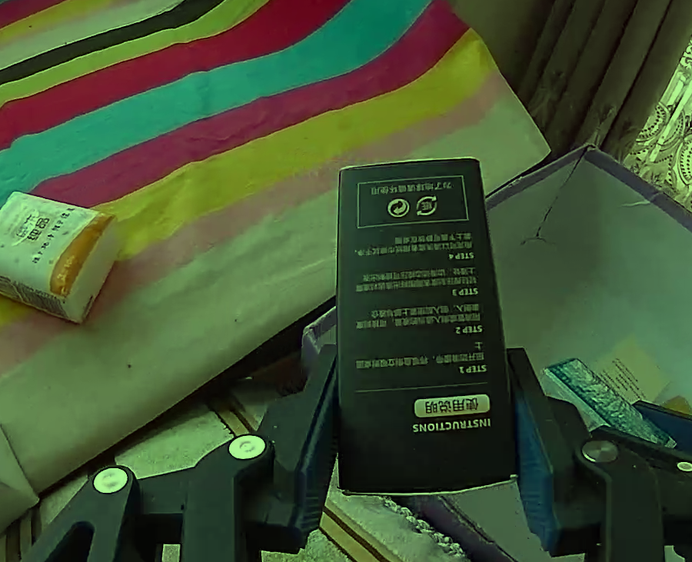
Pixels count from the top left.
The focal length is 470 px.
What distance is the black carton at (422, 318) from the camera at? about 106 millimetres
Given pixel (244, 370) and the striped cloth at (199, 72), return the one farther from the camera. the striped cloth at (199, 72)
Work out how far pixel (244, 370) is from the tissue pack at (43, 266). about 105 millimetres
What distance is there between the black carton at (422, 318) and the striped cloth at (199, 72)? about 326 millimetres
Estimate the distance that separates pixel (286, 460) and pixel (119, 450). about 135 millimetres
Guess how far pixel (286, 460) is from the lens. about 82 millimetres
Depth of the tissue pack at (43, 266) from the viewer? about 183 millimetres
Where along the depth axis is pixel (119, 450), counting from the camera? about 177 millimetres
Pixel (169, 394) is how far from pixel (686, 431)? about 224 millimetres
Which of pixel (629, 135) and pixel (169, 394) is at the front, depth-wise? pixel (169, 394)
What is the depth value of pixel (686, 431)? about 161 millimetres
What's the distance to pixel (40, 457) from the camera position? about 159 millimetres
